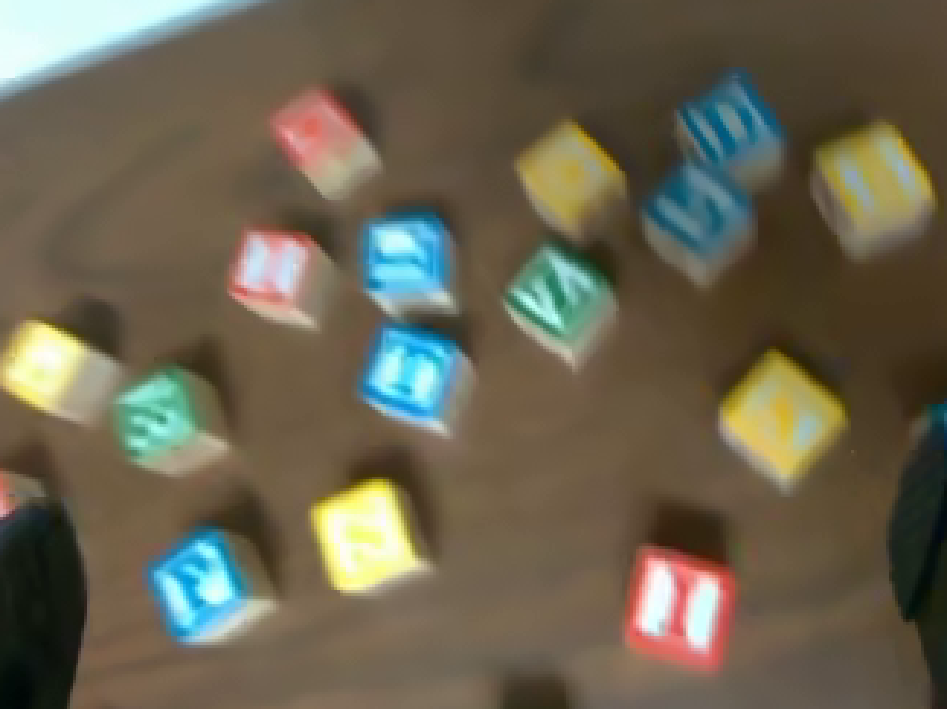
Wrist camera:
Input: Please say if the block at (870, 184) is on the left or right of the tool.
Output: Right
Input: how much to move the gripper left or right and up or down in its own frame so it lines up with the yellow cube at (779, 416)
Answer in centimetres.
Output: 10.3 centimetres to the right, then 11.9 centimetres down
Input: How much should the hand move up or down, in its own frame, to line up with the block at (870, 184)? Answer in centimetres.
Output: 5.7 centimetres down
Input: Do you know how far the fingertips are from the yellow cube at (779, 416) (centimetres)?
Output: 24.8 centimetres
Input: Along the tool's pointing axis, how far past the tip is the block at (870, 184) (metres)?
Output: 0.247 metres
